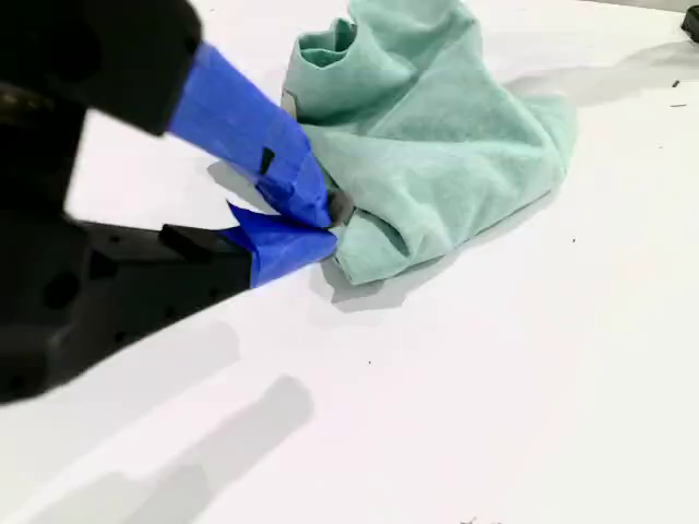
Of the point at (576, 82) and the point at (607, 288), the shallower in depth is the point at (607, 288).
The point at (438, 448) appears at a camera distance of 138 mm.
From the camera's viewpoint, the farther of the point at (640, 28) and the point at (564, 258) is the point at (640, 28).
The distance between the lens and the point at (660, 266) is 196 mm.
